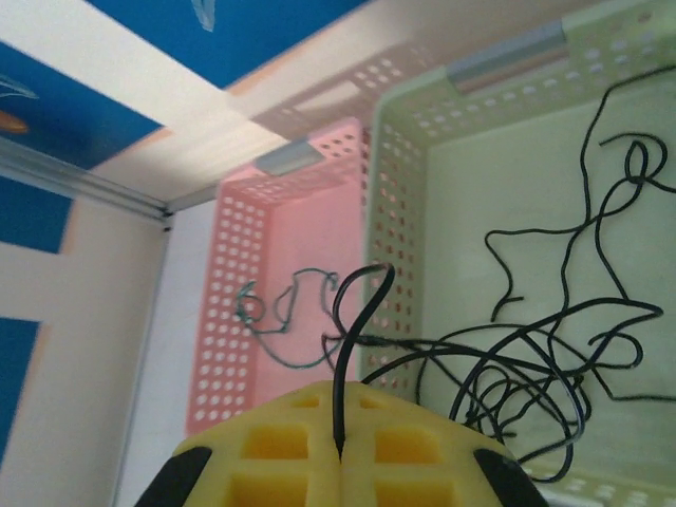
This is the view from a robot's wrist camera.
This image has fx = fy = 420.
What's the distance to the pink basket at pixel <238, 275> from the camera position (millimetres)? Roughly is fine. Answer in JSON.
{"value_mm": 476}
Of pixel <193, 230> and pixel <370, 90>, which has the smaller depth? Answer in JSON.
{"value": "pixel <370, 90>"}
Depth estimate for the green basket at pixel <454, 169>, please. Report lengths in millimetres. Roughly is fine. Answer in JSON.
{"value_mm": 377}
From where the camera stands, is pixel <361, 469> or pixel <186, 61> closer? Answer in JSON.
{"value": "pixel <361, 469>"}
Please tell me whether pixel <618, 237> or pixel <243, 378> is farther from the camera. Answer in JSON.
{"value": "pixel <243, 378>"}
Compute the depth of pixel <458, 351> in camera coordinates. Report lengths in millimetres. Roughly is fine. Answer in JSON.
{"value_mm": 324}
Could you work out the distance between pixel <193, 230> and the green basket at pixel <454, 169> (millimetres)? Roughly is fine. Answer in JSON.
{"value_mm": 440}
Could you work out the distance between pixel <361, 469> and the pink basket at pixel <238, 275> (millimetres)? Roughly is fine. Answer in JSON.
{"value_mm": 433}
